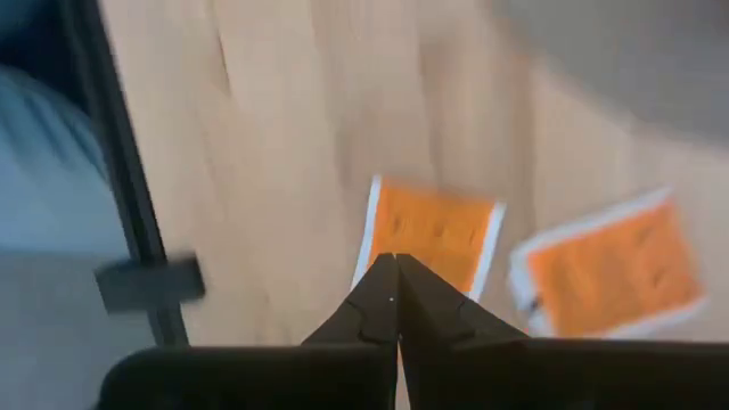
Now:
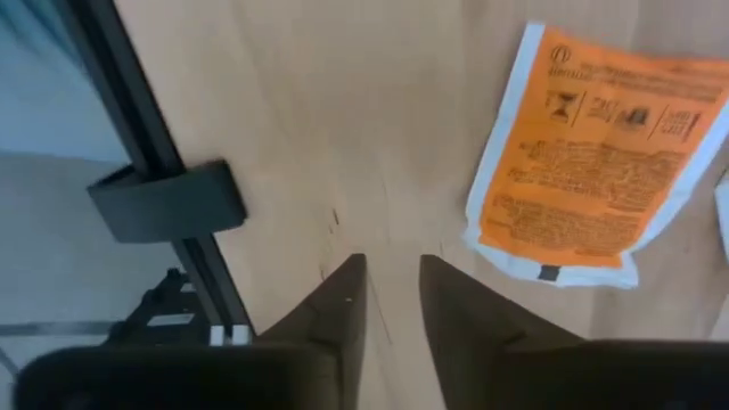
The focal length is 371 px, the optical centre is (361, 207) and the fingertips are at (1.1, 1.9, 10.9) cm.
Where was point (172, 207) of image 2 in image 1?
[155, 285]
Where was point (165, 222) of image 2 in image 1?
[148, 295]
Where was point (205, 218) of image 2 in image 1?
[176, 291]
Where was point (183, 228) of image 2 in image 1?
[160, 299]
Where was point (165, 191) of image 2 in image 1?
[152, 275]
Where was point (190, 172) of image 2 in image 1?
[170, 263]
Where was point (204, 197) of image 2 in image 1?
[178, 279]
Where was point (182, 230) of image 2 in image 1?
[159, 301]
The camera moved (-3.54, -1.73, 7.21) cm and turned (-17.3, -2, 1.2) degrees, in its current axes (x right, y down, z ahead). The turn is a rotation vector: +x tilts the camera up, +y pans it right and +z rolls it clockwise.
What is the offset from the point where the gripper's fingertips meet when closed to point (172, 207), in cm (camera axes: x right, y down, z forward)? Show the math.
Match in image 1: (155, 285)
Lens distortion: small
With the camera's turn undone = (155, 285) rotated by (17.3, 2, -1.2) degrees = (176, 175)
Shift in y = 175 - 207 = -32 px
Pixels from centre = 175 - 207 = -32 px
Depth = (focal length * move down - pixels from centre * move ahead) / shift = (371 * (-1.73) - (-32) * 7.21) / (-32) = (-641.83 - (-230.72)) / (-32) = -411.11 / (-32) = 12.8 cm
Right of the camera = (x - centre x) * depth / focal length = (172 - 361) * 12.8 / 371 = -6.5 cm
Down from the camera = (y - centre y) * depth / focal length = (207 - 207) * 12.8 / 371 = 0.0 cm
From the fingertips = (right, down, depth) - fingertips = (-6.5, 0.0, 12.8) - (1.1, 1.9, 10.9) = (-7.6, -1.9, 1.9) cm
Would the fingertips close on that exact spot? no
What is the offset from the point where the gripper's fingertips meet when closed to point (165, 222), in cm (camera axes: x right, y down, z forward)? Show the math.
Match in image 1: (148, 295)
Lens distortion: small
With the camera's turn undone = (148, 295) rotated by (17.3, 2, -1.2) degrees = (171, 185)
Shift in y = 185 - 222 = -37 px
Pixels from centre = 185 - 207 = -22 px
Depth = (focal length * move down - pixels from centre * move ahead) / shift = (371 * (-1.73) - (-22) * 7.21) / (-37) = (-641.83 - (-158.62)) / (-37) = -483.21 / (-37) = 13.1 cm
Right of the camera = (x - centre x) * depth / focal length = (165 - 361) * 13.1 / 371 = -6.9 cm
Down from the camera = (y - centre y) * depth / focal length = (222 - 207) * 13.1 / 371 = 0.5 cm
From the fingertips = (right, down, depth) - fingertips = (-6.9, 0.5, 13.1) - (1.1, 1.9, 10.9) = (-8.0, -1.4, 2.2) cm
Would the fingertips close on that exact spot? no
